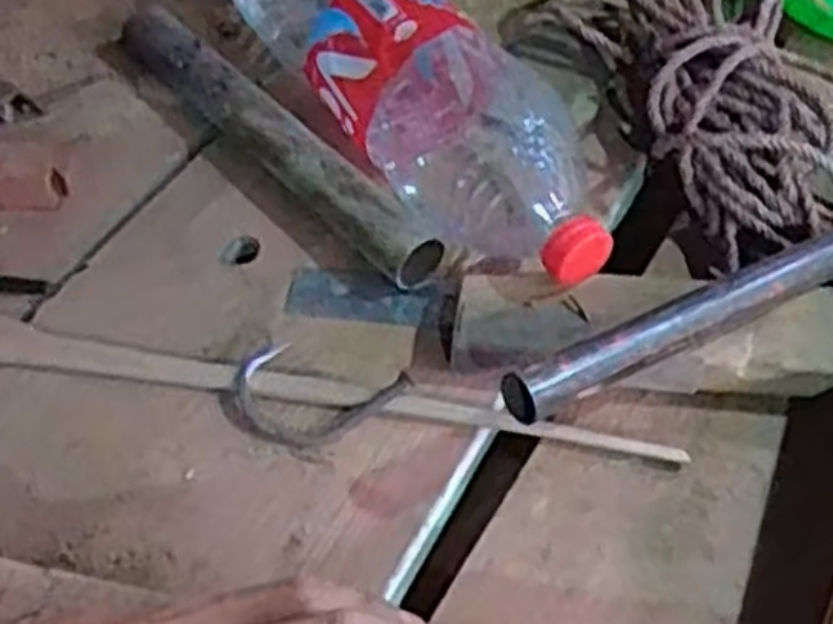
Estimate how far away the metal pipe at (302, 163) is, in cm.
56.0
